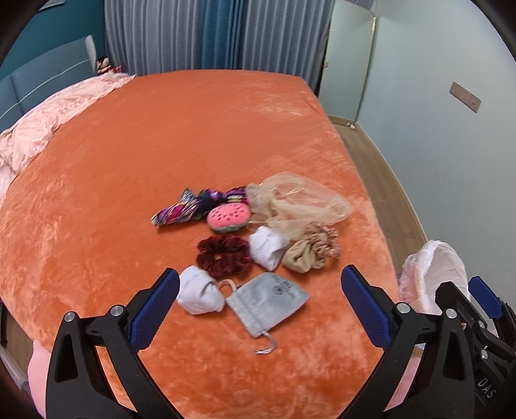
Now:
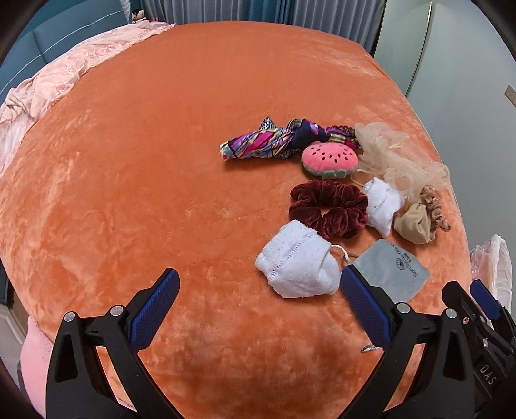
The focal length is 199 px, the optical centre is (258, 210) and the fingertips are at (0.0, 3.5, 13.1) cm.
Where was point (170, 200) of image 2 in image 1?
[125, 256]
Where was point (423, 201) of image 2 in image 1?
[306, 238]
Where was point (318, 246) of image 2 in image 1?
[202, 280]
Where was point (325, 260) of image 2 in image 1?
[207, 289]
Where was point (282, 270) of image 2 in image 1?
[183, 296]
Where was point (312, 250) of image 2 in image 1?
[198, 284]
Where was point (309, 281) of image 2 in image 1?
[197, 302]
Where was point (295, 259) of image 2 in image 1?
[188, 289]
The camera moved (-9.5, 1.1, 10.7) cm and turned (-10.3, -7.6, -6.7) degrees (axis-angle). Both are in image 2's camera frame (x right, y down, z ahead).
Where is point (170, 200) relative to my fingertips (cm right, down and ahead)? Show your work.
Same point in image 1: (125, 256)
Lens distortion: too large to triangulate
Estimated depth ≈ 21.4 cm
Right of the camera ≈ -10.1 cm
Down from the camera ≈ -1.1 cm
Offset = (right, down, depth) - fingertips = (-10.1, -1.1, 21.4) - (0.0, 3.5, 13.1) = (-10.1, -4.6, 8.3) cm
Between the fingers? no
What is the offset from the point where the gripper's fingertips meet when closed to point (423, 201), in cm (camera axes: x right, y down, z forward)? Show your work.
Same point in image 1: (306, 238)
Lens distortion: too large to triangulate
Estimated depth ≈ 18.5 cm
Right of the camera ≈ 20.6 cm
Down from the camera ≈ -1.0 cm
Offset = (right, down, depth) - fingertips = (20.6, -1.0, 18.5) - (0.0, 3.5, 13.1) = (20.6, -4.5, 5.4) cm
Between the fingers? no
